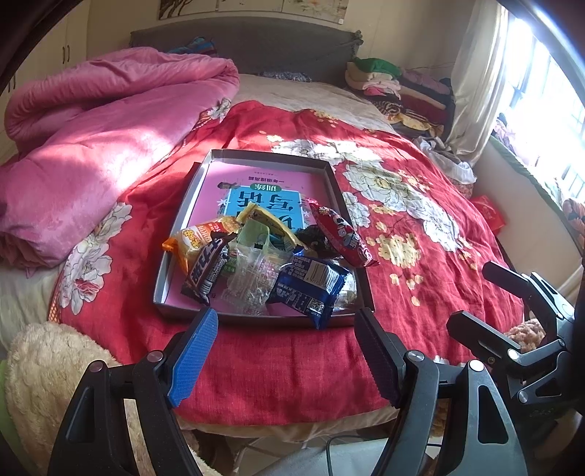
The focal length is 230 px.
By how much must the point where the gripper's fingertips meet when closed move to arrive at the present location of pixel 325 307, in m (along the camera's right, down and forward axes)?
(0.033, 0.015, 0.062)

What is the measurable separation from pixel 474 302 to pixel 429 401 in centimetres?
33.8

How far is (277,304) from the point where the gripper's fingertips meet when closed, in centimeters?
10.8

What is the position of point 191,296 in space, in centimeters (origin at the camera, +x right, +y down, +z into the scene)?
(-10.1, 4.7, 21.8)

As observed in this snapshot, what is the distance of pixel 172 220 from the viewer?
0.942 feet

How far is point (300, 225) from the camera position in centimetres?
31.7

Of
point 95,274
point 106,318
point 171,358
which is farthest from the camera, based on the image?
point 95,274

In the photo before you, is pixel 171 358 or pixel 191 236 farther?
pixel 191 236

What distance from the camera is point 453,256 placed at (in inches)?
13.08

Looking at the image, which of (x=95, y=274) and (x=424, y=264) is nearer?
(x=95, y=274)

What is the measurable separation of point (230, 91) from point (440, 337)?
98.3 cm

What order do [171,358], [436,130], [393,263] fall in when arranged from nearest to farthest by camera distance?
[171,358] → [393,263] → [436,130]

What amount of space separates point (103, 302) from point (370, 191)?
18.41 inches

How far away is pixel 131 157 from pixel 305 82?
163.8cm

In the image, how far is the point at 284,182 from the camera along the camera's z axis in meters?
0.376

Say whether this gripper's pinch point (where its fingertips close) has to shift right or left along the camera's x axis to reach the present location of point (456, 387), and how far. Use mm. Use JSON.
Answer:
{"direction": "right", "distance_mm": 62}

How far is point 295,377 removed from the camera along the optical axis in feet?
0.637

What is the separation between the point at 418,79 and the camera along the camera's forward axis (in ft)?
3.993

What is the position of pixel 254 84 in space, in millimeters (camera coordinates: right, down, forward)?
(-204, -1017, 1095)

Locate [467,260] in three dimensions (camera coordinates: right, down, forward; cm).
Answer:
(33.6, 1.7, 32.6)

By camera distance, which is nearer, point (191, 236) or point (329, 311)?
point (329, 311)

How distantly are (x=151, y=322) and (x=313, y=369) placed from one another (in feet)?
0.563

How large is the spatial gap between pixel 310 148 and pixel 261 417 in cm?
50.8

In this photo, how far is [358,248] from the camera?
23.3 centimetres

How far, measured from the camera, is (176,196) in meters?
0.311

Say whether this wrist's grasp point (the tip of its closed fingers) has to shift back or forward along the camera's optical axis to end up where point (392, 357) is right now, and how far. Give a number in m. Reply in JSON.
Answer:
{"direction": "back", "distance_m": 0.059}

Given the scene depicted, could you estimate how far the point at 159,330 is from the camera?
7.48 inches
